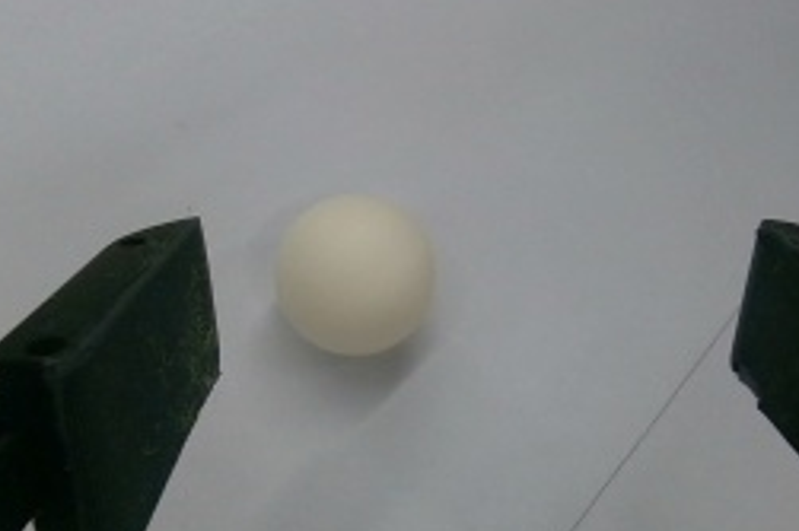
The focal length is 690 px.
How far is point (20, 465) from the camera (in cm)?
7.1
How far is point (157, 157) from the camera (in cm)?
20.1
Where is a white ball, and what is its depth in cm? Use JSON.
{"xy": [354, 252], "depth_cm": 15.9}
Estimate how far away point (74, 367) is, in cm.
6.9
